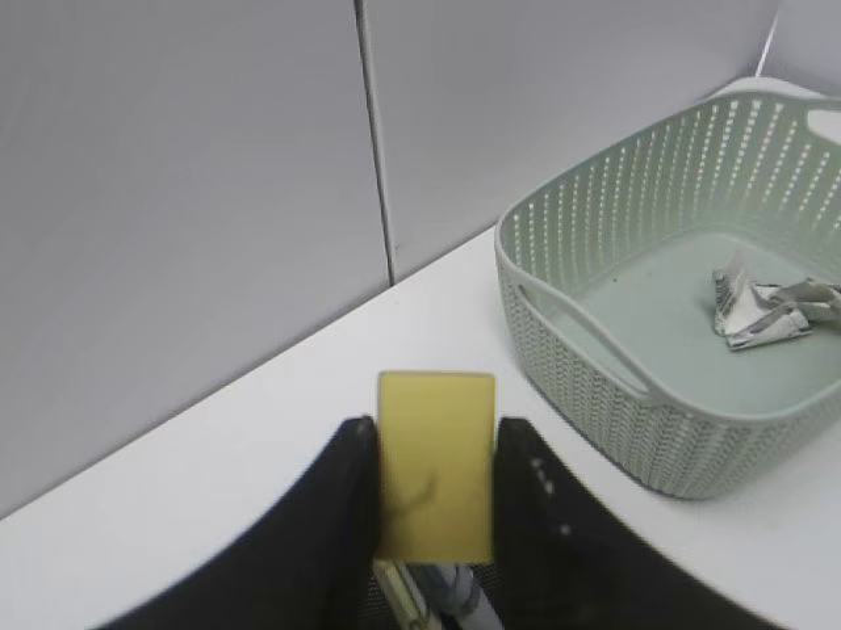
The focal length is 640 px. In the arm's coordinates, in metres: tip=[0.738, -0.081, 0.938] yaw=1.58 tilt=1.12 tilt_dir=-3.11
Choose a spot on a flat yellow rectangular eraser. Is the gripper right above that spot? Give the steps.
Flat yellow rectangular eraser: pixel (436, 466)
Where the gripper would land: (435, 481)
Error right in the picture ≈ 0.001 m
Error up in the picture ≈ -0.002 m
Picture right, in the arm's axes = (cos(yaw), sin(yaw)) = (cos(1.58), sin(1.58)) = (-0.009, 1.000)
Picture up, in the arm's axes = (-sin(yaw), cos(yaw)) = (-1.000, -0.009)
Move = error right · picture right + error up · picture up = 0.001 · (-0.009, 1.000) + (-0.002) · (-1.000, -0.009) = (0.002, 0.001) m
Goal = tip + move = (0.738, -0.081) + (0.002, 0.001) = (0.740, -0.080) m
Distance to move = √(0.002² + 0.001²) = 0.002 m
Lined up (within 0.02 m)? 0.002 < 0.02, so yes
